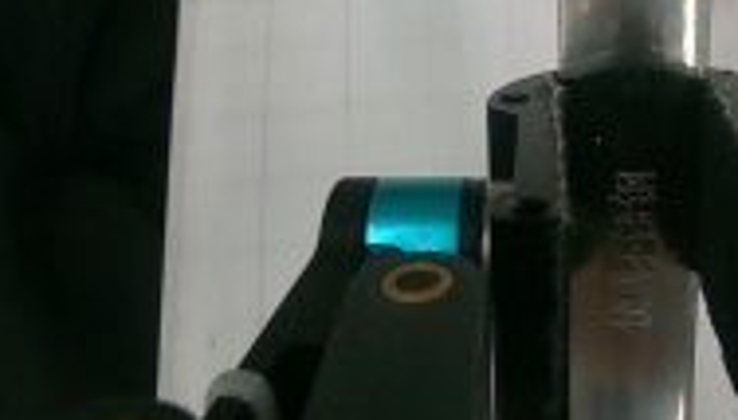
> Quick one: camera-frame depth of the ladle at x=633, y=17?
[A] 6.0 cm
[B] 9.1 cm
[B] 9.1 cm
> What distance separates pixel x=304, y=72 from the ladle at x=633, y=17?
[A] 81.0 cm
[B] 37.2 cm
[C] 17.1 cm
[C] 17.1 cm
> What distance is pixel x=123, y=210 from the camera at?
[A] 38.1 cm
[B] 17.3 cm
[A] 38.1 cm
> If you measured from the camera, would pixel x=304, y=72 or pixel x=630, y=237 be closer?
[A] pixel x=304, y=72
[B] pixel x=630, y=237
[B] pixel x=630, y=237
